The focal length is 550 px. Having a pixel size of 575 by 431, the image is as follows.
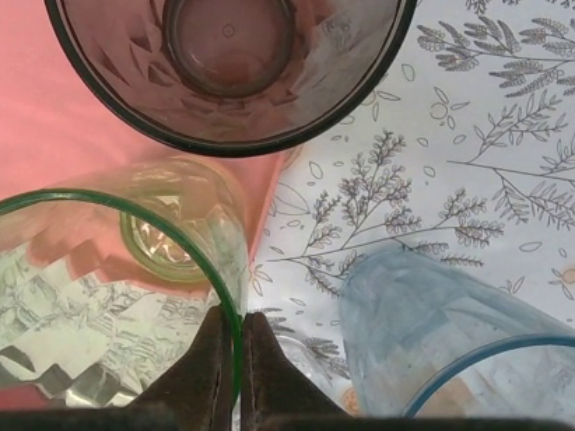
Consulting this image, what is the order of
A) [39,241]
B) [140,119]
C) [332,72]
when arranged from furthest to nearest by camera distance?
1. [39,241]
2. [332,72]
3. [140,119]

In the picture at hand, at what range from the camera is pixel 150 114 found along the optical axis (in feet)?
0.42

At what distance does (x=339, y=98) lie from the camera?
13.4 centimetres

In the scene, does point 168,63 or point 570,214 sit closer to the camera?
point 168,63

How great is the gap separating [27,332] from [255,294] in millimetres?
139

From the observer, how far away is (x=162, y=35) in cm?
24.6

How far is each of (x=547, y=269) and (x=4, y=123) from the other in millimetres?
284

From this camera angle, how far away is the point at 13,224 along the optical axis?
146 mm

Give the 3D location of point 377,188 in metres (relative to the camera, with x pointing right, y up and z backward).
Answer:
(0.044, 0.013, -0.281)

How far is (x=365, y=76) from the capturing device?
0.429 ft

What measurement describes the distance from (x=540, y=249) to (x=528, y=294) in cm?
2.5

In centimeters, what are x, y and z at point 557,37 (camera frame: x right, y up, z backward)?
(12.7, 8.4, -27.4)

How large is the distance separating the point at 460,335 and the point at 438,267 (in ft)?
0.28

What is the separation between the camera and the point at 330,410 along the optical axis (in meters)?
0.08

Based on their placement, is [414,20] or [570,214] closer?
[414,20]

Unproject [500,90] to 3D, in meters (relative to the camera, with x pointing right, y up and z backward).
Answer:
(0.102, 0.060, -0.277)

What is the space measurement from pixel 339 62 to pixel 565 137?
0.606 ft

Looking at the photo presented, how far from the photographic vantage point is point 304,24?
0.26 meters

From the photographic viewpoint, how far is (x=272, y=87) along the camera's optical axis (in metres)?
0.25

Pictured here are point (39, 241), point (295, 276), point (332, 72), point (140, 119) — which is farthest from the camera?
point (295, 276)

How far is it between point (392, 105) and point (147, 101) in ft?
0.53

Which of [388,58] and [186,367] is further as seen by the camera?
[388,58]

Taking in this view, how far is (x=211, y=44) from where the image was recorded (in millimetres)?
254
